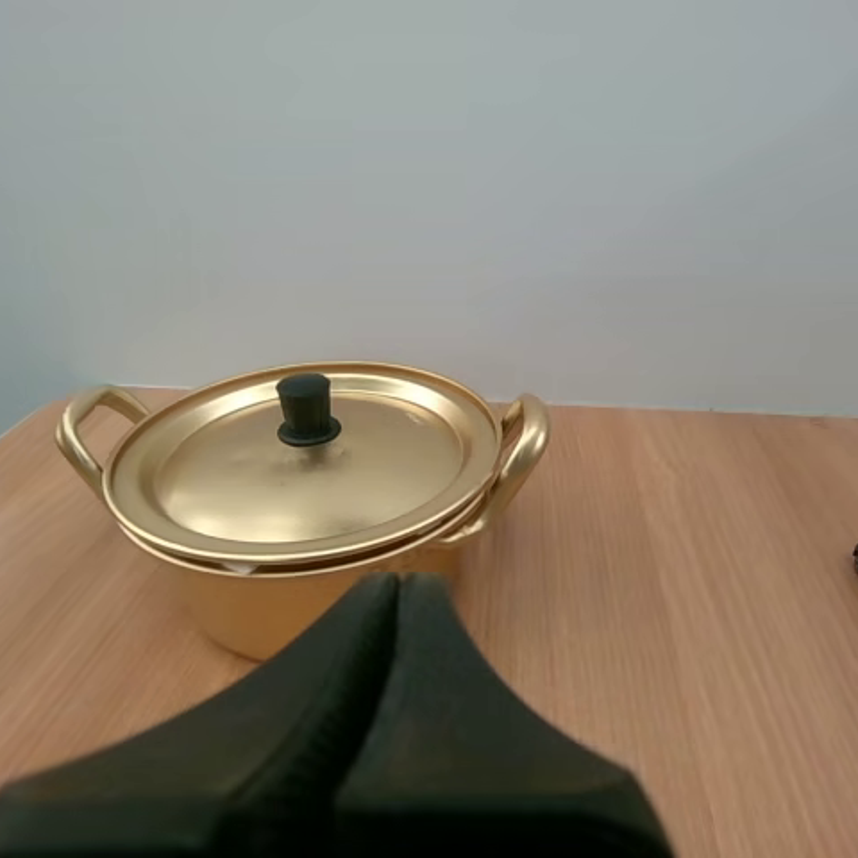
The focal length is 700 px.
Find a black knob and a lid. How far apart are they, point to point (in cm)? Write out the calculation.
Black knob: pixel (310, 424), depth ≈ 29.4 cm
Lid: pixel (317, 463), depth ≈ 28.5 cm
Gap across the image ≈ 1.7 cm
Depth gap = 29.4 - 28.5 = 0.9 cm
Total distance = sqrt(gap across the image^2 + depth gap^2) = sqrt(1.7^2 + 0.9^2) = 1.9 cm
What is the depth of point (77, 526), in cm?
37.6
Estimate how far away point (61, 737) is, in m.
0.261
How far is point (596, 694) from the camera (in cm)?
27.8
